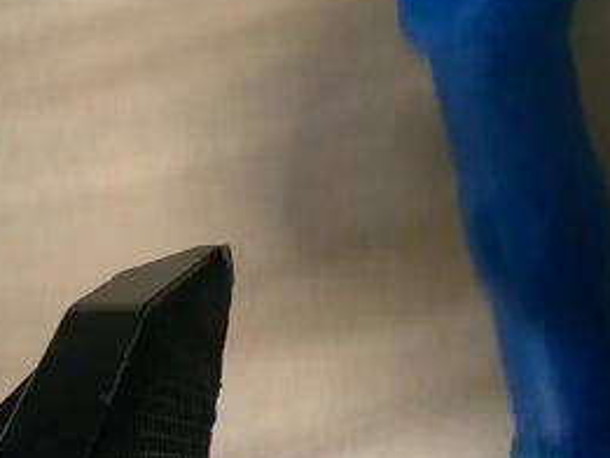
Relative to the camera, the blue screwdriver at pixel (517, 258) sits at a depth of 11.0 centimetres.
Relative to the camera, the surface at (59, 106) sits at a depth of 14.5 centimetres.
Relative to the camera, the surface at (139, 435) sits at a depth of 7.5 centimetres.
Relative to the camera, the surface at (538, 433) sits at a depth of 10.9 centimetres.
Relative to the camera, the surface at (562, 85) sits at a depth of 11.2 centimetres.
